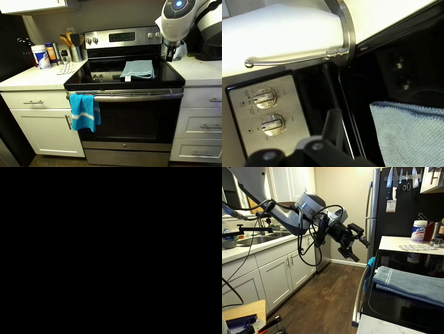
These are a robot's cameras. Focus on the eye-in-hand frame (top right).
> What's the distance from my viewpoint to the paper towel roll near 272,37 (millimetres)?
571
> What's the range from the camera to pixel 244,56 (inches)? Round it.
22
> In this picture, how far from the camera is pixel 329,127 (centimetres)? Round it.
13
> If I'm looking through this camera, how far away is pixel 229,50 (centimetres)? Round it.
55
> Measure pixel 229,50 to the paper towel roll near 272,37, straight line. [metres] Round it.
0.08
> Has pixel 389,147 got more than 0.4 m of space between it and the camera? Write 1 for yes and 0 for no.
1
